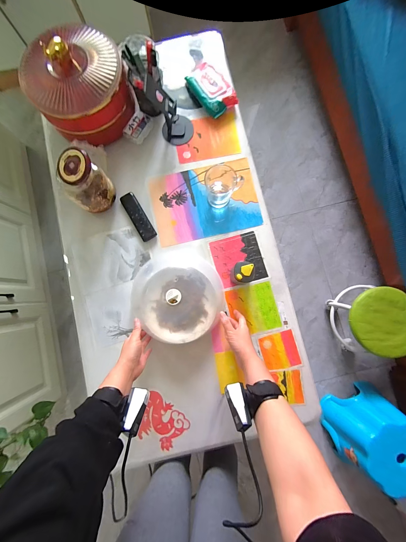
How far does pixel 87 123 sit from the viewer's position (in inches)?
22.41

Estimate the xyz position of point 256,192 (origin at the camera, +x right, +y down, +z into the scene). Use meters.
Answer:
(0.156, -0.227, 0.640)

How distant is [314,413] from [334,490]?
1.147 feet

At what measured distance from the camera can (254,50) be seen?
118.5 cm

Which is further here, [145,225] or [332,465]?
[332,465]

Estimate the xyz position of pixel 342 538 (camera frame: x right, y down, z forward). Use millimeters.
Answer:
(130, 250, 207)

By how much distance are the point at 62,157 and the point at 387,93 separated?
105.3 centimetres

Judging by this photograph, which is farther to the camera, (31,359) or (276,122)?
(276,122)

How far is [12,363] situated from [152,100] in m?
0.98

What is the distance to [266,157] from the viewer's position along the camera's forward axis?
1125 mm

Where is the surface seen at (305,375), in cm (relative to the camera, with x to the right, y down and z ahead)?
(26.9, 27.4, 58.4)

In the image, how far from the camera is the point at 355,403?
2.962ft

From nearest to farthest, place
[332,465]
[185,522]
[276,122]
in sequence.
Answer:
[185,522], [332,465], [276,122]

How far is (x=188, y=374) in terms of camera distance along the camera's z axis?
0.60 meters

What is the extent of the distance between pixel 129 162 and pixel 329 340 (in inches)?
43.50

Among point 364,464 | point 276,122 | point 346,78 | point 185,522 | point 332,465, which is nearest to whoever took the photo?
point 185,522

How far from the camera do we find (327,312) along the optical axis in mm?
1042

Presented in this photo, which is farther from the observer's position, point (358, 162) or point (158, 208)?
point (358, 162)

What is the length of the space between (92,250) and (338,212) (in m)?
1.12

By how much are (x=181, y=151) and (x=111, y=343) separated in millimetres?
589

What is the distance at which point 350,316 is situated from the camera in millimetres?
863

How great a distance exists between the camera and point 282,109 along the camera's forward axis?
1187 mm

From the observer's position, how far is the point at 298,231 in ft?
3.58
